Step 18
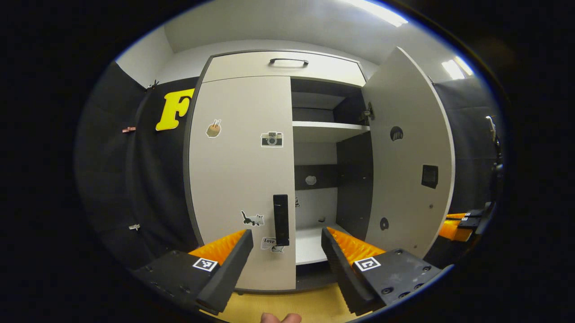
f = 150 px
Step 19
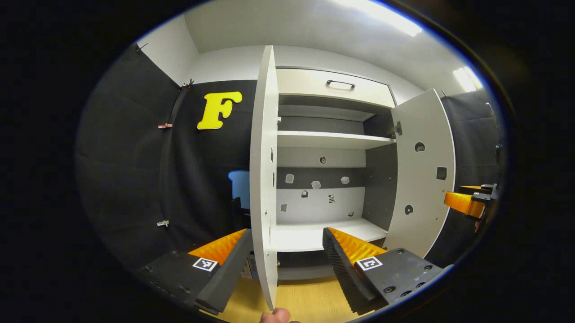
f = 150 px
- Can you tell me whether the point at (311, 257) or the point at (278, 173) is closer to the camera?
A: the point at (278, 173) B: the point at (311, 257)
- B
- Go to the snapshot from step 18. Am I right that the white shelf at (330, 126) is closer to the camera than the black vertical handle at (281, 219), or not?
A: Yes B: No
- B
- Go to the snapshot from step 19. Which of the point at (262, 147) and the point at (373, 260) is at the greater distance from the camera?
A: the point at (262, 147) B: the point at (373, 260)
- A
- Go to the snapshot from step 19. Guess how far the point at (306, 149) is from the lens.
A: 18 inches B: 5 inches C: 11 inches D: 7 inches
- A
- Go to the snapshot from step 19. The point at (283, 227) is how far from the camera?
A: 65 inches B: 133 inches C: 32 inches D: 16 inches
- D
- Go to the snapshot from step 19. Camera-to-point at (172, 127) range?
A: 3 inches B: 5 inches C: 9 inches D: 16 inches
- D
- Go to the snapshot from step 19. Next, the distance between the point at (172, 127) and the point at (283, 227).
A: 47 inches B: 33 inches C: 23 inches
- C
